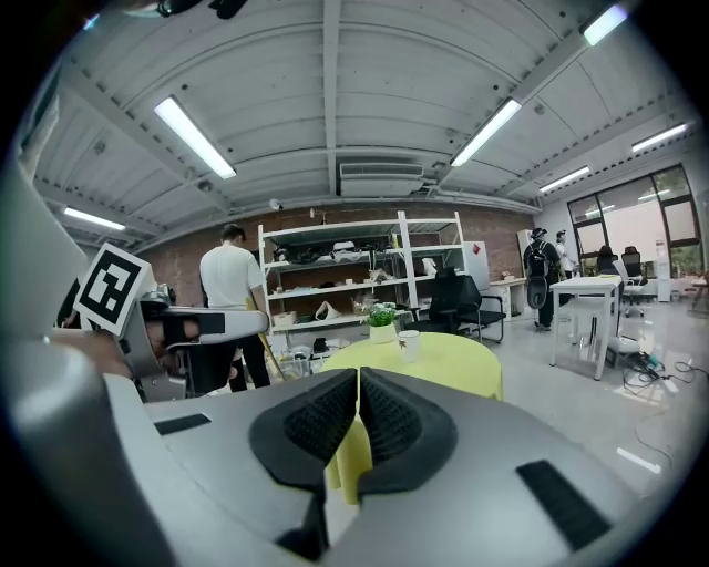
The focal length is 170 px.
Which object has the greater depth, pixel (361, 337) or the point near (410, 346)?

pixel (361, 337)

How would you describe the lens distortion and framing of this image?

The image shows strong wide-angle, fisheye-like distortion with dark, rounded corners.

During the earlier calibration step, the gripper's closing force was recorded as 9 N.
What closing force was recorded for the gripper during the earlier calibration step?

The recorded closing force was 9 N.

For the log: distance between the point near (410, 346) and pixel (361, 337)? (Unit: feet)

8.2

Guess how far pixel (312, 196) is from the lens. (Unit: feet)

9.3

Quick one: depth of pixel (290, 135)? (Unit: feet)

5.5

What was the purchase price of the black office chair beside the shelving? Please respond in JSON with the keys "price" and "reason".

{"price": null, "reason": "The purchase price cannot be determined from the photo."}

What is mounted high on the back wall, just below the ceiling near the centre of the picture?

An air conditioning unit

